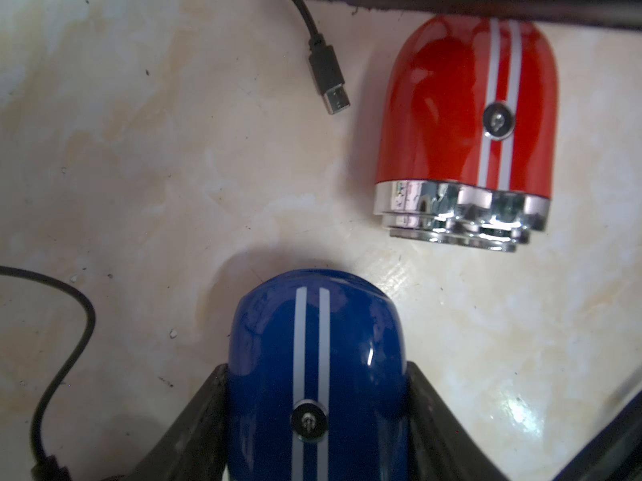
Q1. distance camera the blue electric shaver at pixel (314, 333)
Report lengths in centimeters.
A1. Roughly 6.9 centimeters from the viewpoint.

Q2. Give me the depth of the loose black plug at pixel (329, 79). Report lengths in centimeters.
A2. 10.1 centimeters or so.

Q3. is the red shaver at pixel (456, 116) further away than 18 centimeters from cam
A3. no

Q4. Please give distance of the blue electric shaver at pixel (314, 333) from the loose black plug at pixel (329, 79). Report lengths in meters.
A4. Straight line: 0.086 meters.

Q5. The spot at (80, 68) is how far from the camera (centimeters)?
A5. 9.0 centimeters, roughly.

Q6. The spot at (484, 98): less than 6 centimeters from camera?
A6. no

